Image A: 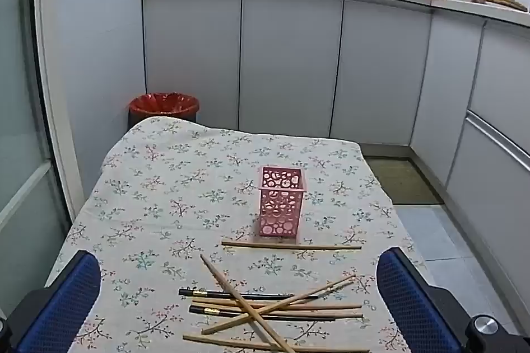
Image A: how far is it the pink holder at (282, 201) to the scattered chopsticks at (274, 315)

0.184 m

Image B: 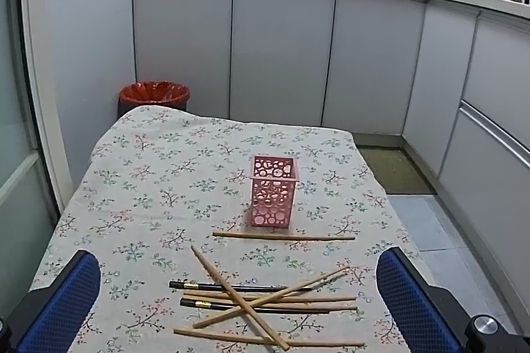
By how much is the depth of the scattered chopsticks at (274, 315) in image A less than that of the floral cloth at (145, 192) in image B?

0.212 m

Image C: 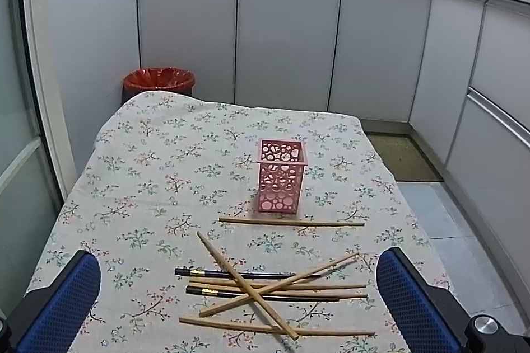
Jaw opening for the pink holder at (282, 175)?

0.068 m

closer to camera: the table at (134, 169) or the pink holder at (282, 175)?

the pink holder

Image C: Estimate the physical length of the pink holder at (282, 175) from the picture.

0.124 m

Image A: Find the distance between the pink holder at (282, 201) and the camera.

0.544 m

